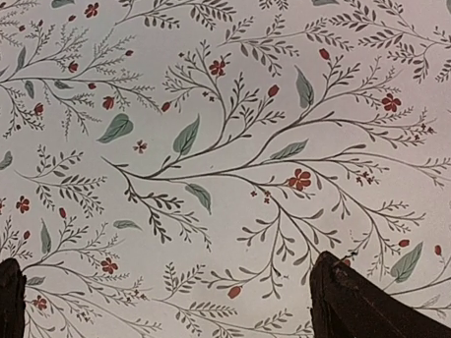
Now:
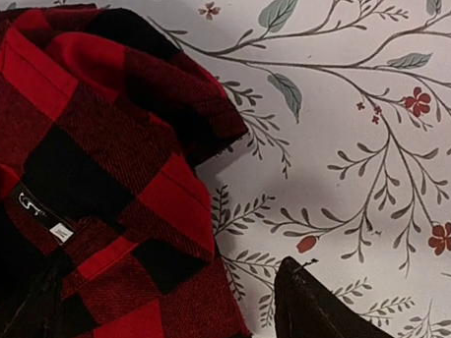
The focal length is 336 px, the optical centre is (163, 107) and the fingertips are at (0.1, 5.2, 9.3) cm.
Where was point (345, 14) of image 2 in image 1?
[234, 129]
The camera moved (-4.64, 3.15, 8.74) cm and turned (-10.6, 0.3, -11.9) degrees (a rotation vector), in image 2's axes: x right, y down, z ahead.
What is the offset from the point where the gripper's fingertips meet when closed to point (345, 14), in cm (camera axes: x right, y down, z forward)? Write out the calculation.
In image 1: (234, 129)
Lens distortion: too large to triangulate
Depth ≈ 15.7 cm
Right of the camera ≈ 9.7 cm
Down from the camera ≈ -5.0 cm
Offset = (right, down, depth) - fingertips = (9.7, -5.0, 15.7) - (0.1, 5.2, 9.3) = (9.6, -10.2, 6.4) cm
Between the fingers? no
